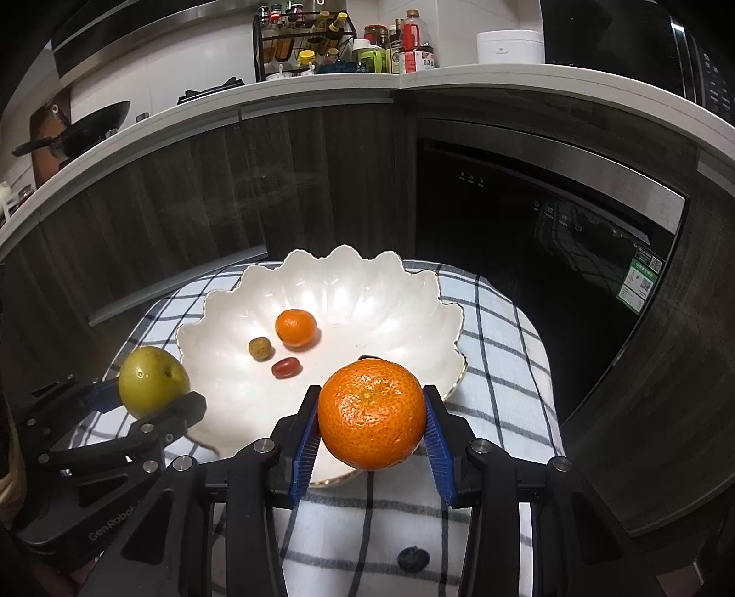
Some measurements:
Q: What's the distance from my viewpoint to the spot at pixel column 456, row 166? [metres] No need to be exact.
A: About 0.51 metres from the camera.
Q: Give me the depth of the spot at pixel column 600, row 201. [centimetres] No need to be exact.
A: 27 centimetres or so.
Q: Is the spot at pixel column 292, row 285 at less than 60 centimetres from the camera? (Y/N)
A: Y
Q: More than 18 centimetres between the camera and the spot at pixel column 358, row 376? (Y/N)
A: N
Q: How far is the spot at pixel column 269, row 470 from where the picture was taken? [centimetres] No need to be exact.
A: Its depth is about 7 centimetres.
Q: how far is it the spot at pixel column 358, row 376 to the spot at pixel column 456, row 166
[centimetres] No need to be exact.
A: The distance is about 56 centimetres.
